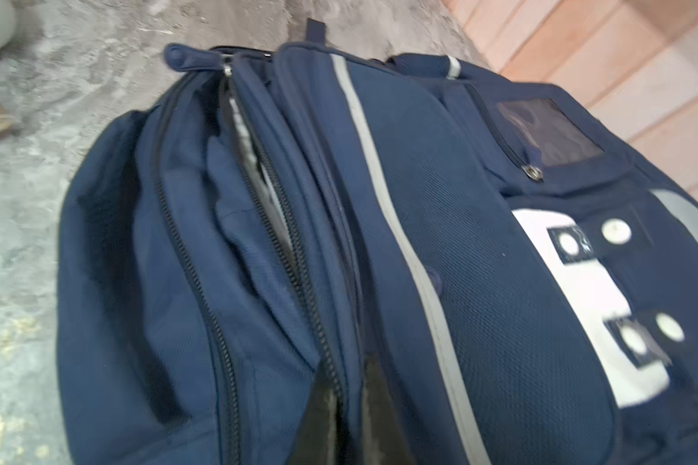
The TCP must translate sideways to align with the blue strap, by three centimetres left.
The forward distance from the fingertips along the tool axis to the blue strap is thirty-seven centimetres.
Judging by the wrist camera, the tool tip reaches alignment with the blue strap by moving up.
